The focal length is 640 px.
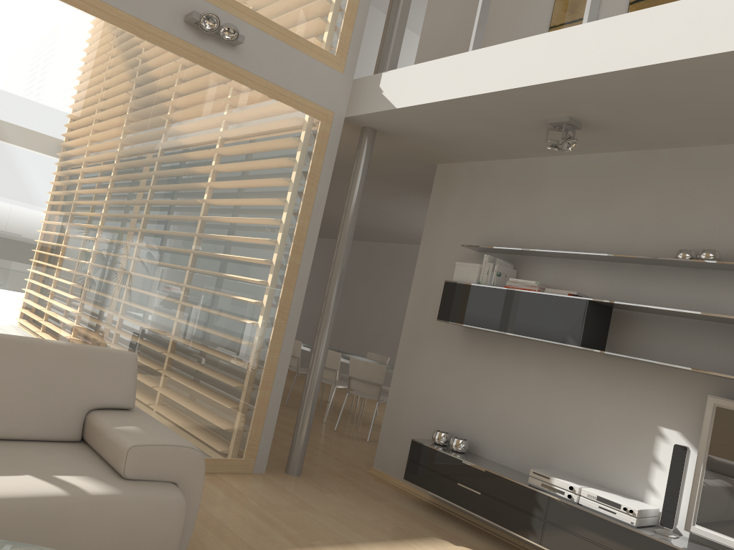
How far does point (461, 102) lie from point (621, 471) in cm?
245

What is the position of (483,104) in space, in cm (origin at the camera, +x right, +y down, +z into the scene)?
(72, -106, 395)

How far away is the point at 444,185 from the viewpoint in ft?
17.8

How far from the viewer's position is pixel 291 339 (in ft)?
15.3

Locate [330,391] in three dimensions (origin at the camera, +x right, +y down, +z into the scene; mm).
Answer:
(-508, 1634, 8915)

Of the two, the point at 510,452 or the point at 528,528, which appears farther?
the point at 510,452

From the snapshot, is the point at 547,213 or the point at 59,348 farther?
the point at 547,213

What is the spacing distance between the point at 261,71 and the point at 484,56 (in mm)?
1510

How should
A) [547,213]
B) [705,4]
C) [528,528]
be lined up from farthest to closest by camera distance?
[547,213] → [528,528] → [705,4]

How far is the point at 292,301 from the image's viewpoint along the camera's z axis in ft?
15.2

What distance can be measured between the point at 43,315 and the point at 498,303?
2835mm

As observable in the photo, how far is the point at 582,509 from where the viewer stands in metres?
3.62

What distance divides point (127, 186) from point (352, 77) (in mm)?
1919

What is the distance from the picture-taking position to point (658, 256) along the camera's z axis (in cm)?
390

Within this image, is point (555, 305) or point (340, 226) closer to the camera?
point (555, 305)

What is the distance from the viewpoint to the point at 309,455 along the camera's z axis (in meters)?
5.46

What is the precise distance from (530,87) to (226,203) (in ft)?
6.74

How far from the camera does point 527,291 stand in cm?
420

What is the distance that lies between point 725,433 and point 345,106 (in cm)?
328

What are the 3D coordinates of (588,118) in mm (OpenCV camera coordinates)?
(1321, -936, 3798)

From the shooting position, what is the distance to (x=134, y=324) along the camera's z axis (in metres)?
3.91

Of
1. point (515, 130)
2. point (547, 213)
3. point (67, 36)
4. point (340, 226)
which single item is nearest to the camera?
point (67, 36)

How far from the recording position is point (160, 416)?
4070 mm
